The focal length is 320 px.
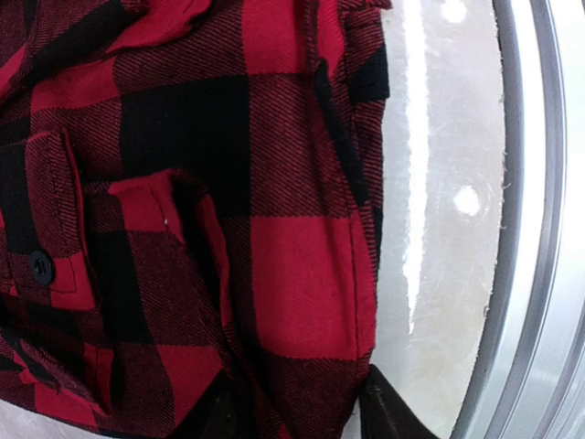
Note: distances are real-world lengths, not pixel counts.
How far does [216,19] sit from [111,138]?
0.157 feet

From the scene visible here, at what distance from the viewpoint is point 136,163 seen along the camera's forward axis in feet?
0.289

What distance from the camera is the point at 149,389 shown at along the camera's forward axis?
99mm

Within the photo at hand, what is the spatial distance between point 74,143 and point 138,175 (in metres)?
0.029

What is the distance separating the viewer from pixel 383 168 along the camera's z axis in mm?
86

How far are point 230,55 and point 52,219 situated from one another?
7.8cm

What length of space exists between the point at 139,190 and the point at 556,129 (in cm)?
13.4

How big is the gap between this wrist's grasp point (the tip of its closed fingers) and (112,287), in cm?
6.8

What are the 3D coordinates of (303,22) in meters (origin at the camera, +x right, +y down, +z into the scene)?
(0.003, -0.052, 0.075)

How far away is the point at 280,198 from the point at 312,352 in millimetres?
44

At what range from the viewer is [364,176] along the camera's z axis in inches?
3.23

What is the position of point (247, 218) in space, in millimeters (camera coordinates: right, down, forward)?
(-12, -1, 87)

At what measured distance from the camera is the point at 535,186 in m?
0.082

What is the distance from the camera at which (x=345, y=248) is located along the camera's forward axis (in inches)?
3.28

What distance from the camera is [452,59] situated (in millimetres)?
79

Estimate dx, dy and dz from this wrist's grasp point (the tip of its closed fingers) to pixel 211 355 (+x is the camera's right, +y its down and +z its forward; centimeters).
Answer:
(-2.7, -0.8, 0.0)

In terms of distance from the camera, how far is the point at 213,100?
84 mm

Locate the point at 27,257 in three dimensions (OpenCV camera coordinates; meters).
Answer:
(-0.098, 0.014, 0.090)

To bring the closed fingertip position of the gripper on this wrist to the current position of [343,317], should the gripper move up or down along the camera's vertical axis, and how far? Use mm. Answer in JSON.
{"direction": "up", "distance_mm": 24}

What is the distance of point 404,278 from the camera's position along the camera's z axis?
0.297ft

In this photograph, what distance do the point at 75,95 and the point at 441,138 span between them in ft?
0.386

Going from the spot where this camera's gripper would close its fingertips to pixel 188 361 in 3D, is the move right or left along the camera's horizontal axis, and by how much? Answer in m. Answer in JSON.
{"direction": "left", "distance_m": 0.036}
